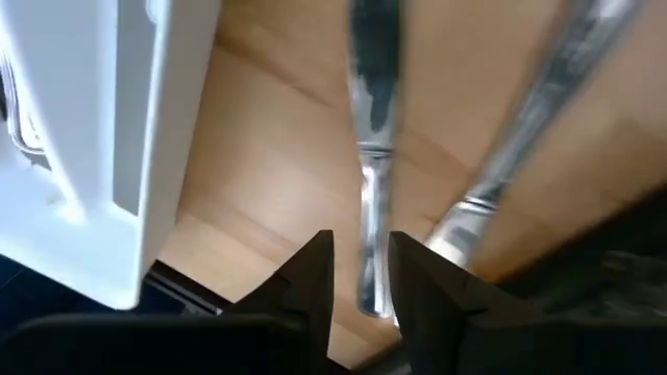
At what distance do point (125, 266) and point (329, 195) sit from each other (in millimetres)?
126

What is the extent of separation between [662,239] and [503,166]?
57 millimetres

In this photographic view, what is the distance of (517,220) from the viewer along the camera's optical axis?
148 millimetres

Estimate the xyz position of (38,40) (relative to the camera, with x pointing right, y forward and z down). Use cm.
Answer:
(-10.2, 11.8, -5.2)

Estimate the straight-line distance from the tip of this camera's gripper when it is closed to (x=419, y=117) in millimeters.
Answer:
57

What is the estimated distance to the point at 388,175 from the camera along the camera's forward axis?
15.1 centimetres

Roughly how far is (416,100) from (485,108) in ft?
0.08

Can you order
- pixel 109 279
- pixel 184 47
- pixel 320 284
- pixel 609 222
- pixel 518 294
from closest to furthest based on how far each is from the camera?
pixel 320 284, pixel 184 47, pixel 609 222, pixel 518 294, pixel 109 279

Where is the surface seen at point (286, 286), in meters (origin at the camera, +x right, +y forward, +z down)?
(-0.009, 0.066, 0.020)

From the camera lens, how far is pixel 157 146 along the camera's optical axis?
4.67 inches

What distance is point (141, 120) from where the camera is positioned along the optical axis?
16.3 centimetres

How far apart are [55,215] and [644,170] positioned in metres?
0.29

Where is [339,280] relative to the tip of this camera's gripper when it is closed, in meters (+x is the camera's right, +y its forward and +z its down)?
(-0.005, 0.091, 0.037)

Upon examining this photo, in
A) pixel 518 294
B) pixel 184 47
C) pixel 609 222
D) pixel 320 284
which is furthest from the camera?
pixel 518 294

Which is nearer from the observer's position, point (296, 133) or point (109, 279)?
point (296, 133)

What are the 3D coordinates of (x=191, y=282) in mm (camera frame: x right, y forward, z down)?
(-99, 239, 68)

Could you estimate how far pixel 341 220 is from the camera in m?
0.17

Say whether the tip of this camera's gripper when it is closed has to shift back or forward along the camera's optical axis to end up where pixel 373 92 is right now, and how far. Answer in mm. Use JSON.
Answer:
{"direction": "forward", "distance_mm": 22}

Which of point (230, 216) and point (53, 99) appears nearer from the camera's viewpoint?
point (53, 99)

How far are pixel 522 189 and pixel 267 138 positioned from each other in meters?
0.11

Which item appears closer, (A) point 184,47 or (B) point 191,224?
(A) point 184,47

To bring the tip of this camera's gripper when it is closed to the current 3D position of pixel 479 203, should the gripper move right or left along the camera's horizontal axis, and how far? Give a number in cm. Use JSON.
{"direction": "right", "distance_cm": 5.5}

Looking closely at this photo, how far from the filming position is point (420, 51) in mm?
119

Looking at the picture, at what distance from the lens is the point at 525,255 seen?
157mm

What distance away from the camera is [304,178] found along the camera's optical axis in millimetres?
163

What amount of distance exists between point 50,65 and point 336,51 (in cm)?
10.8

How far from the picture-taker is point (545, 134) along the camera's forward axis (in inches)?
4.89
